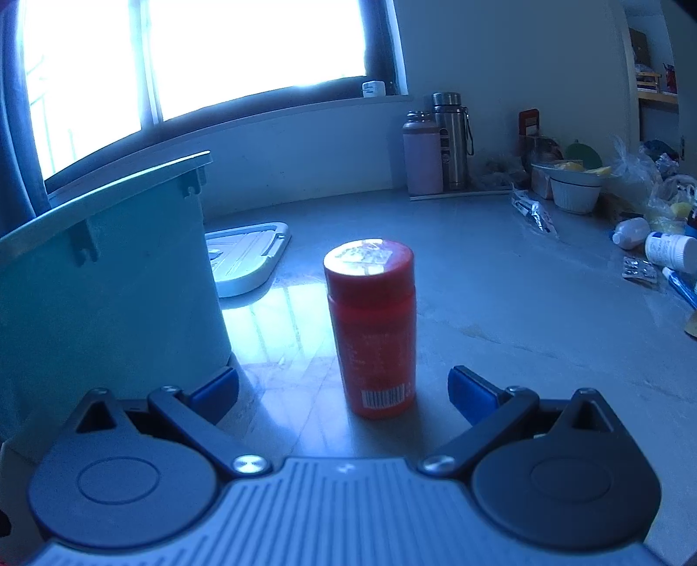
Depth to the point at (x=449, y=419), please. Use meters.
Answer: Roughly 0.193m
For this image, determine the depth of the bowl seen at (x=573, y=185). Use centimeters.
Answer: Roughly 47.4cm
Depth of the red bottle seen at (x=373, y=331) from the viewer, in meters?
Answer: Roughly 0.168m
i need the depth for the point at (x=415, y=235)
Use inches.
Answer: Roughly 19.0in
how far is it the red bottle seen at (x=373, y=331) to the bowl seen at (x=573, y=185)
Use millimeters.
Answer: Roughly 553mm
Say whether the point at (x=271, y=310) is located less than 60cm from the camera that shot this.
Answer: Yep
